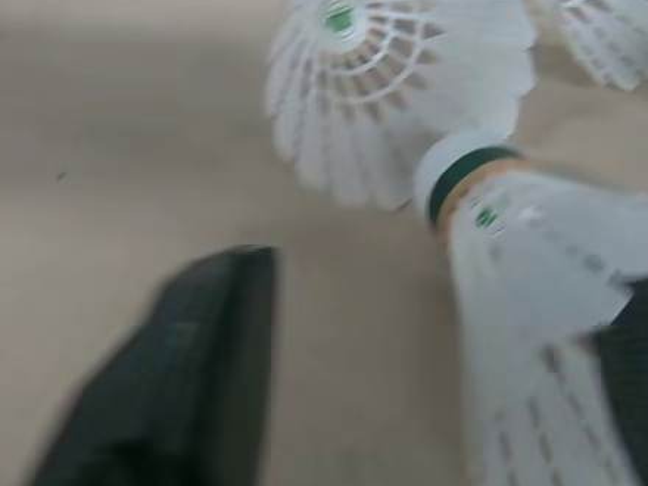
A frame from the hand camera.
[request] what depth is the spot at <220, 292> at
1. 3.6 cm
2. 0.8 cm
3. 1.7 cm
4. 7.5 cm
[reply] 4
[request] What's the distance from my viewpoint to the spot at <466, 68>?
1. 1.5 cm
2. 6.8 cm
3. 3.2 cm
4. 14.6 cm
[reply] 4
[request] Along the viewing direction, how far away is the spot at <420, 59>?
1. 14.7 cm
2. 9.4 cm
[reply] 1
